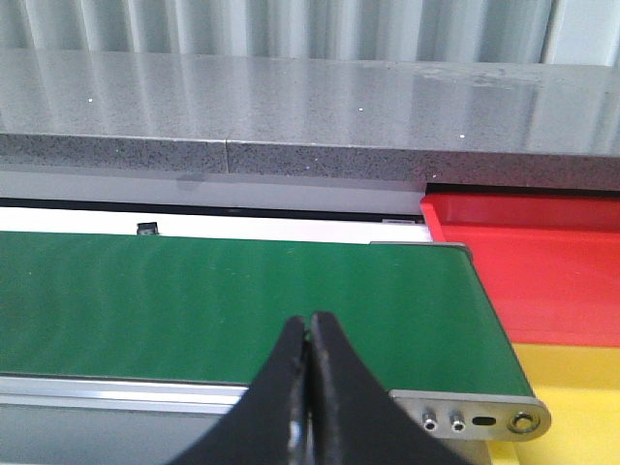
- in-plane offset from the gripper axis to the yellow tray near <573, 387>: Right by 17.9 centimeters / down by 15.3 centimeters.
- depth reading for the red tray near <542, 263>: 47.8 centimeters.
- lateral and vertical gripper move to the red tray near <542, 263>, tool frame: Right by 22.9 centimeters / down by 13.6 centimeters.
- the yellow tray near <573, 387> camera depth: 33.2 centimeters.
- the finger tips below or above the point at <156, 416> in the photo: Above.
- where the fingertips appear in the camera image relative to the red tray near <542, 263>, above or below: Below.
